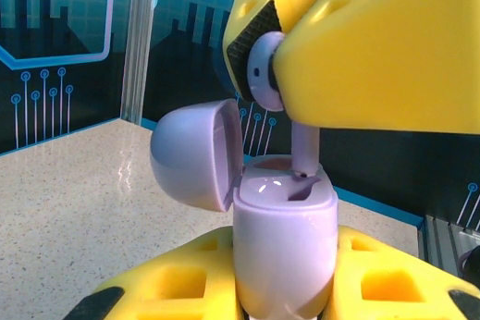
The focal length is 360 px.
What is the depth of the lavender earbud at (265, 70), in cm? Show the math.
Physical size ~ 1.5 cm
Edges: (265, 33), (265, 108)
Size in the image = 108 - 33 = 75 px
Depth = focal length * physical size / size in the image = 360 * 1.5 / 75 = 7.2 cm
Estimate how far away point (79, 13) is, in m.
0.701
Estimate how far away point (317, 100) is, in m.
0.063
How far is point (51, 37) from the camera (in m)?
0.661
